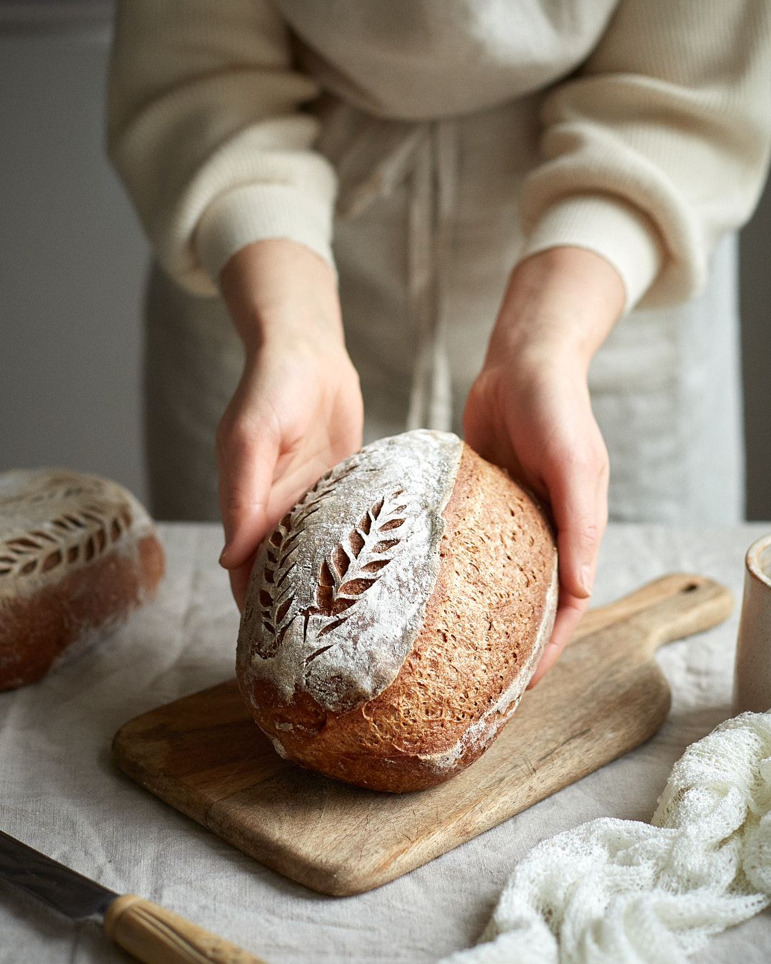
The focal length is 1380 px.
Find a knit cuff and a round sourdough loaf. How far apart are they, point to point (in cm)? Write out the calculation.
Knit cuff: at (602, 238), depth ~ 97.4 cm
Round sourdough loaf: at (399, 613), depth ~ 72.1 cm
Offset in the image plane ~ 28.1 cm
Depth offset = 97.4 - 72.1 = 25.3 cm
Straight-line distance = sqrt(offset in the image plane**2 + depth offset**2) = sqrt(28.1**2 + 25.3**2) = 37.8 cm
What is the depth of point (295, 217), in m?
1.01
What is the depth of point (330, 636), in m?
0.72
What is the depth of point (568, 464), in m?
0.81
